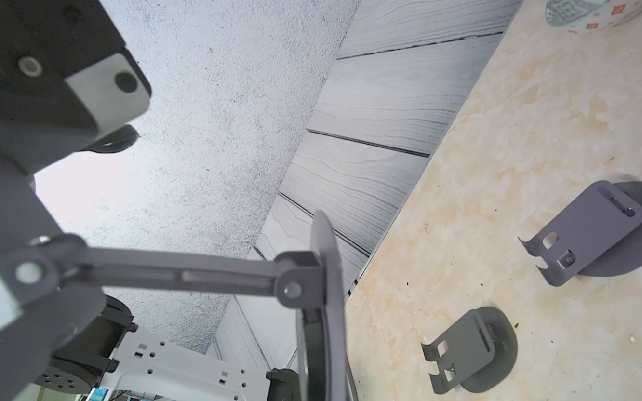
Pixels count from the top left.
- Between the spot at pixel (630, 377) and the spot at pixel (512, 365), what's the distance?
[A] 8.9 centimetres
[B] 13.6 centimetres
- A
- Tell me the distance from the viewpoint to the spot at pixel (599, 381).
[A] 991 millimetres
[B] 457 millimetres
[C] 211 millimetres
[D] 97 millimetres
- C
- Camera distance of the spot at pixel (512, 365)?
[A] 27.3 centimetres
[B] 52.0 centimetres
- A
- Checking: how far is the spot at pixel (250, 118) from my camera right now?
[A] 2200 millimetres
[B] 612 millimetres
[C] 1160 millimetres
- B
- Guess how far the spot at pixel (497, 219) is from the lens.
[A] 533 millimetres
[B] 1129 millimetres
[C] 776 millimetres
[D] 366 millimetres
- D
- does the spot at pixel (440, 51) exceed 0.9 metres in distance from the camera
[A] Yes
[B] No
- B
